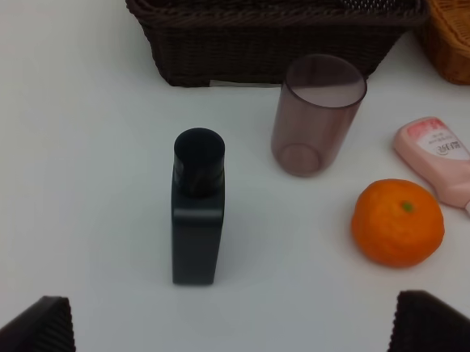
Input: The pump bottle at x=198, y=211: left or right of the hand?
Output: Hmm, left.
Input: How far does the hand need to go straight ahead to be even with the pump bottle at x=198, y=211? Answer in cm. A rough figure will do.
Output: About 17 centimetres, forward only.
